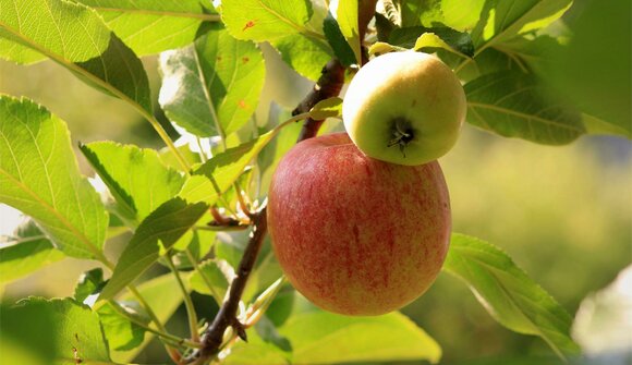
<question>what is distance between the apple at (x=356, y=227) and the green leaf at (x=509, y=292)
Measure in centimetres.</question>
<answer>approx. 12.3 cm</answer>
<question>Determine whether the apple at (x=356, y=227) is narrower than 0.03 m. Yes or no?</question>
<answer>no</answer>
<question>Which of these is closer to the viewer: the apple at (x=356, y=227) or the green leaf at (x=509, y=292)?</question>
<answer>the apple</answer>
